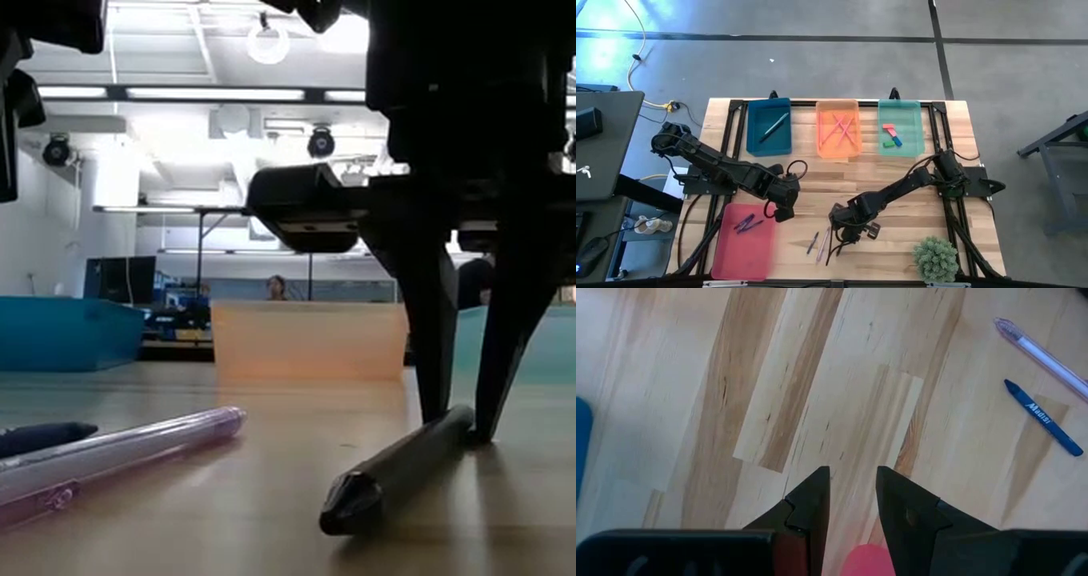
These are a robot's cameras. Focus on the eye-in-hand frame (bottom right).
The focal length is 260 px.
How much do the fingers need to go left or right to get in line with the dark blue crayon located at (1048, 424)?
Right by 17.1 centimeters
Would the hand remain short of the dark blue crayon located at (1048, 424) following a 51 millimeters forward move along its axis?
Yes
